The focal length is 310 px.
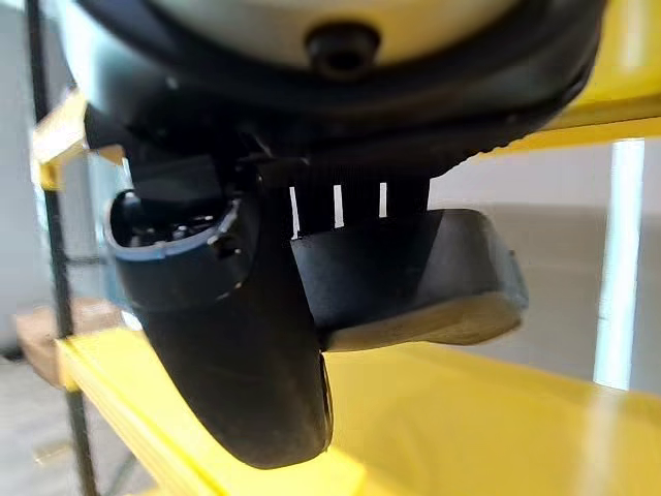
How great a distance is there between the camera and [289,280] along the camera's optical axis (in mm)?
70

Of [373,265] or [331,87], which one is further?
[373,265]

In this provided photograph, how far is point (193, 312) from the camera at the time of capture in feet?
0.19

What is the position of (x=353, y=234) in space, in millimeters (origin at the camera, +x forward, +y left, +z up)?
(94, -7, 7)

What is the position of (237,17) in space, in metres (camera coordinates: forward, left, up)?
(0.041, 0.012, 0.032)

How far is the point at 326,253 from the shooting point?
0.09 metres

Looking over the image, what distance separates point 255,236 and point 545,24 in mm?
55

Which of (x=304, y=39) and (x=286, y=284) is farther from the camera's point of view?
(x=286, y=284)

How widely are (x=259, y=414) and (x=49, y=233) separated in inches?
31.54

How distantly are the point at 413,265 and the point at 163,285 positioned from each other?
59mm

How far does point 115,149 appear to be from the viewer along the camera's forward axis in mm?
64

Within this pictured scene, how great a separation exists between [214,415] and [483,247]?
78mm

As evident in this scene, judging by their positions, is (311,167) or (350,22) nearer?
(350,22)

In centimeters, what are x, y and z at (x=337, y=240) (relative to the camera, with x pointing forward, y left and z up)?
(9.5, -0.2, 0.5)

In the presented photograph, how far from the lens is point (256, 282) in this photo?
62 mm

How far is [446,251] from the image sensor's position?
81 millimetres

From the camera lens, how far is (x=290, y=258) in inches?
2.81

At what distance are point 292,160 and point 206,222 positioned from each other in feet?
0.07

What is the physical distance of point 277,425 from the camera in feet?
0.25

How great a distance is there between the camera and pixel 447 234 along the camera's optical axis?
84mm
